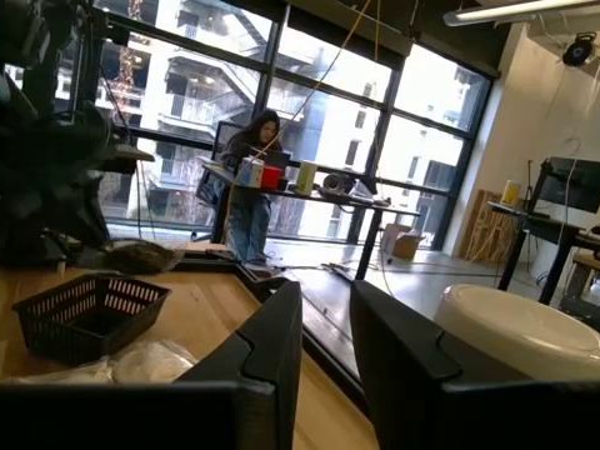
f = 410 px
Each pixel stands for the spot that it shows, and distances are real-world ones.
**What is the direct line distance between the spot at (166, 40) and the spot at (591, 88)?**
About 4.50 meters.

**Which is further into the scene, the spot at (354, 55) or the spot at (68, 199)?**
The spot at (354, 55).

**farther from camera: the spot at (369, 36) or the spot at (591, 88)?**
The spot at (591, 88).

**Which one is more distant from the lens: the spot at (166, 40) or the spot at (520, 170)?**
The spot at (520, 170).

**Report the depth value at the spot at (101, 356).**
About 0.42 meters.

